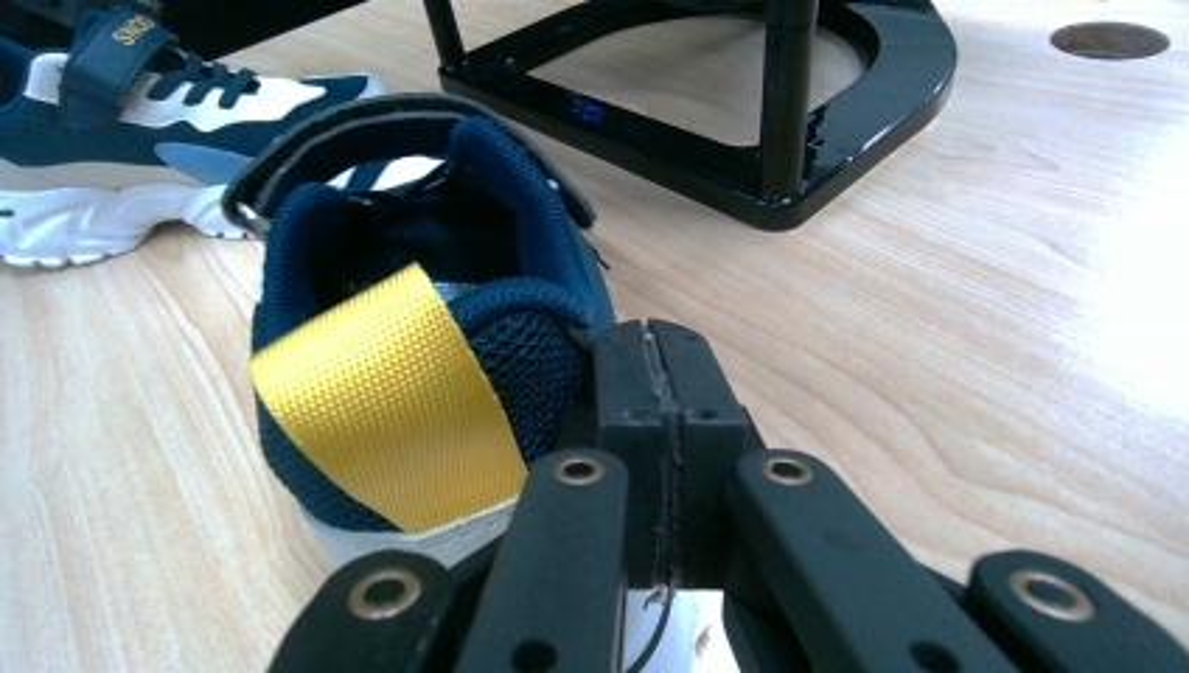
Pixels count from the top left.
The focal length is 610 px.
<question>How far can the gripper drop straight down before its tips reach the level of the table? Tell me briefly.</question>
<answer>I'd estimate 2.6 inches.</answer>
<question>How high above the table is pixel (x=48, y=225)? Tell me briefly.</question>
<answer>It's 0.9 inches up.</answer>
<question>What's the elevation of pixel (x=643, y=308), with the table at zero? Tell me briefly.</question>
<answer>Its height is 0.0 inches.</answer>
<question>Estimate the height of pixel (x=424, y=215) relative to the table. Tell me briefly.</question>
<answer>It's 2.7 inches up.</answer>
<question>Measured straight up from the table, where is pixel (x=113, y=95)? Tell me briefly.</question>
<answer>It's 2.9 inches up.</answer>
